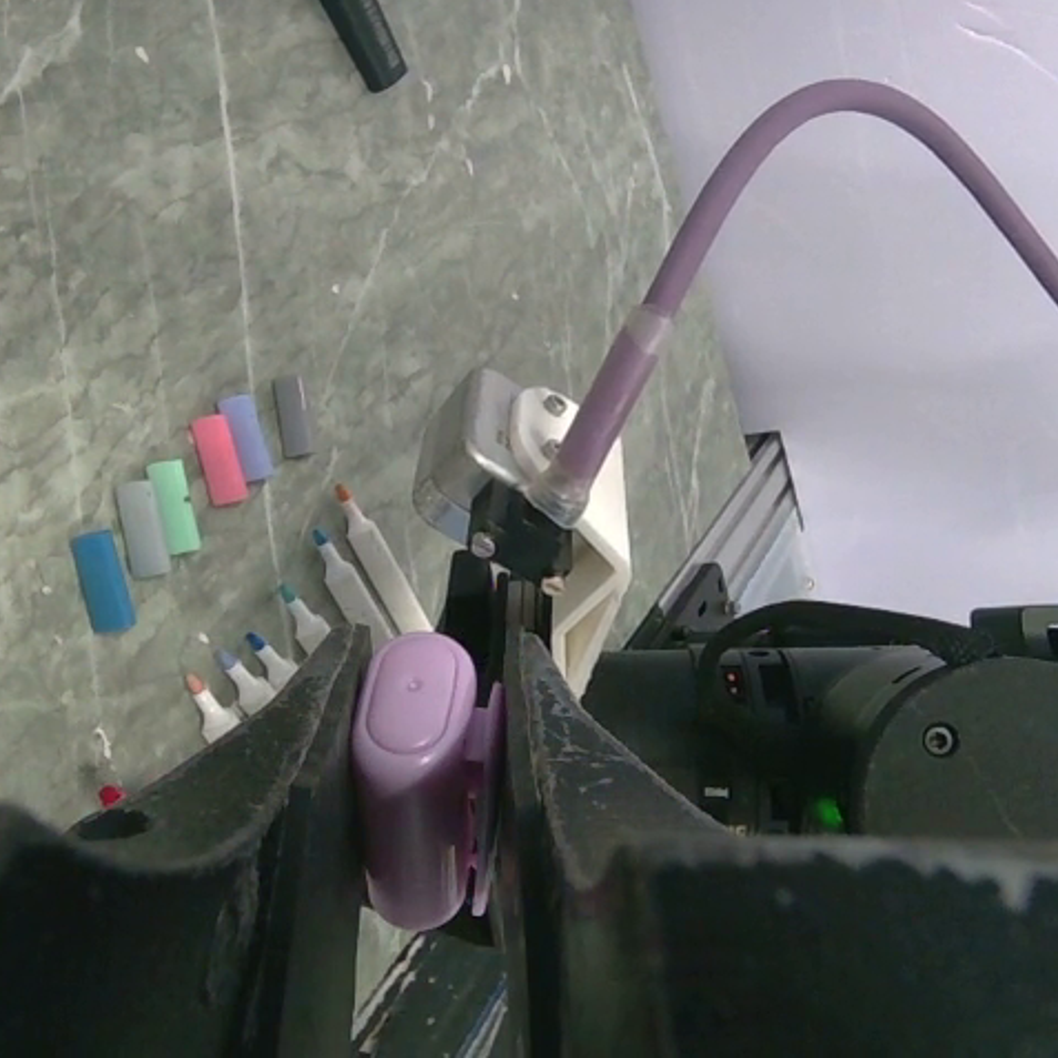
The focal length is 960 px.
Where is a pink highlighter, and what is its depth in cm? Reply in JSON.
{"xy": [424, 735], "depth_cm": 11.5}
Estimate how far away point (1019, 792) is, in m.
0.17
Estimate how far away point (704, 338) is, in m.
0.70
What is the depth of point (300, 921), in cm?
8.8
